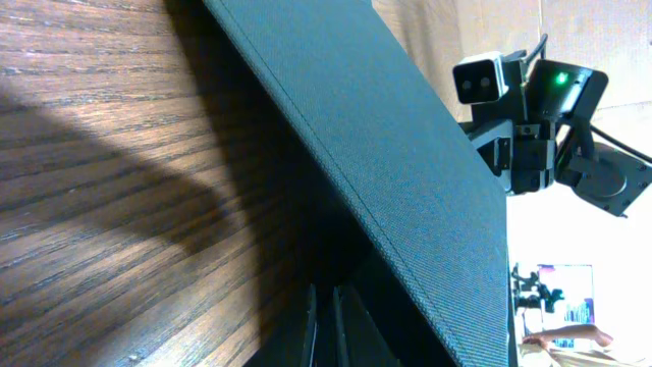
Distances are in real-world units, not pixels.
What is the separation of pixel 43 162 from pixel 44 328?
1.42 inches

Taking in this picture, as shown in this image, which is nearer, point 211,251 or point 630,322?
point 211,251

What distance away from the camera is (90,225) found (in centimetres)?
8.0

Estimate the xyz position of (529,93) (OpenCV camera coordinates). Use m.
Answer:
(0.201, -0.091, 0.329)

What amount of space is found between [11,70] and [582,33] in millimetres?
973

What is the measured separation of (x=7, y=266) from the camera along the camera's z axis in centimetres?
6.6

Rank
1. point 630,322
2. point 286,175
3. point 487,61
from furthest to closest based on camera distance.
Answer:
point 630,322, point 487,61, point 286,175

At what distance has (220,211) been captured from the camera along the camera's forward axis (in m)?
0.116

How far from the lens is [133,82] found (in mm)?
92

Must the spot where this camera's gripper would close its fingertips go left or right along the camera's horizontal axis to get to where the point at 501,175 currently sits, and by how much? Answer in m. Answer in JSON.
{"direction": "right", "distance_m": 0.156}

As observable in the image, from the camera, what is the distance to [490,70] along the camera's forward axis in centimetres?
29.8

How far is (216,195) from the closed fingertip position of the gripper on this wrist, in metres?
0.052

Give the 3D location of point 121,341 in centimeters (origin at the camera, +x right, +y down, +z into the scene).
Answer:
(-5.3, 4.0, 8.4)

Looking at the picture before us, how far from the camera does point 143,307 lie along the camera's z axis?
8.9 centimetres

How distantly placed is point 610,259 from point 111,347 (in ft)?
8.522

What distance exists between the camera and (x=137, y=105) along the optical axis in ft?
0.304

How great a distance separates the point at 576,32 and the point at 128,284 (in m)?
0.967

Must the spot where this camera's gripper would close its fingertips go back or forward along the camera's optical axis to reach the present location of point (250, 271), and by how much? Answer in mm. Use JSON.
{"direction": "forward", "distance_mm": 30}

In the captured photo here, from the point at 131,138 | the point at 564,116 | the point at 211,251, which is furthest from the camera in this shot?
the point at 564,116

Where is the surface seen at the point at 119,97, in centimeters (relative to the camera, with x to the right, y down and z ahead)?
(-5.6, -2.3, 8.9)

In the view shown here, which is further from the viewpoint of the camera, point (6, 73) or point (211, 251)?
point (211, 251)

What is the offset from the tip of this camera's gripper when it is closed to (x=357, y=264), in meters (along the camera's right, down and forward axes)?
(0.019, 0.016, 0.109)

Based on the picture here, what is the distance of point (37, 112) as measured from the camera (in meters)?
0.073

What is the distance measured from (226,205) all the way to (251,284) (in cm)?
3.2

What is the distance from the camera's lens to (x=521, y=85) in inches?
11.93

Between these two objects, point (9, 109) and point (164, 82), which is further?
point (164, 82)

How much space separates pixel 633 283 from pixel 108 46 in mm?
2706
